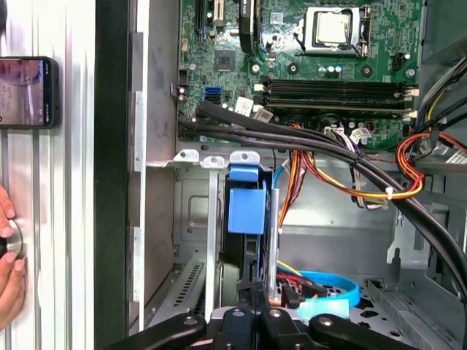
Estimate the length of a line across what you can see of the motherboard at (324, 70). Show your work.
Real size ≈ 24.2 cm
Edge pixels: (179, 65), (416, 74)
Size in the image = sqrt((416 - 179)^2 + (74 - 65)^2) = 237 px
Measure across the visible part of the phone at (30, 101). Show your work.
Real size ≈ 7.9 cm
Edge pixels: (30, 57), (30, 128)
Size in the image = 128 - 57 = 71 px
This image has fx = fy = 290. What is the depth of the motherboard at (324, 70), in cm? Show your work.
Distance = focal length * real size / size in the image = 290 * 24.2 / 237 = 29.6 cm
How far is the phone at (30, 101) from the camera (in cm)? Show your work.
Distance = focal length * real size / size in the image = 290 * 7.9 / 71 = 32.3 cm
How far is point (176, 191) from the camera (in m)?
0.327
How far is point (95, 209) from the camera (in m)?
0.157
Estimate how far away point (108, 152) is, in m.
0.155
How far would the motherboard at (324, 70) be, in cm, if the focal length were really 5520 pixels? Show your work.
Distance = focal length * real size / size in the image = 5520 * 24.2 / 237 = 563.6 cm
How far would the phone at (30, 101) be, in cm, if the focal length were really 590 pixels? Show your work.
Distance = focal length * real size / size in the image = 590 * 7.9 / 71 = 65.6 cm
